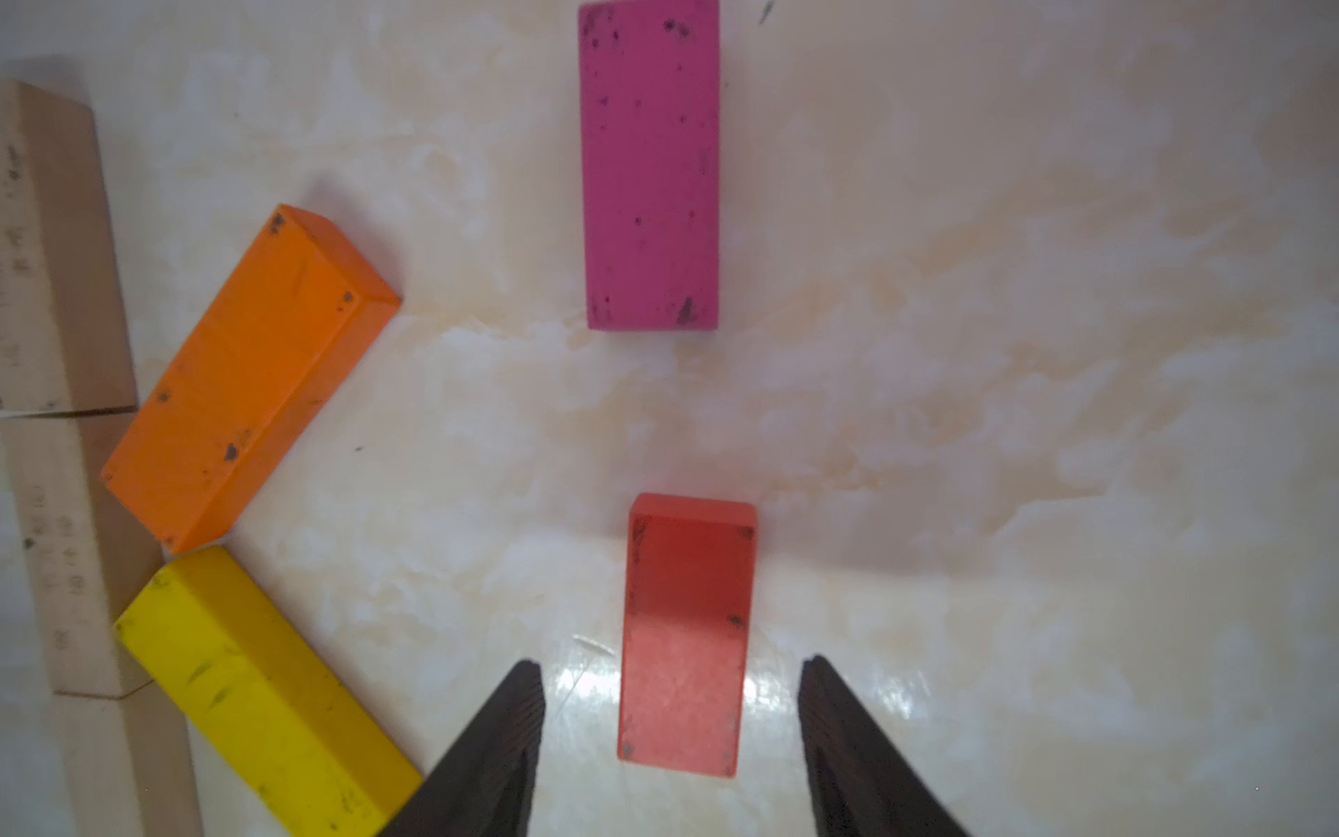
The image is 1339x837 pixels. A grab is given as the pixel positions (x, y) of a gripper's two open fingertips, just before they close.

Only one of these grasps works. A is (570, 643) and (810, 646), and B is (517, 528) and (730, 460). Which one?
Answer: A

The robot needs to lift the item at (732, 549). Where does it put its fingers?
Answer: [[593, 598], [791, 622]]

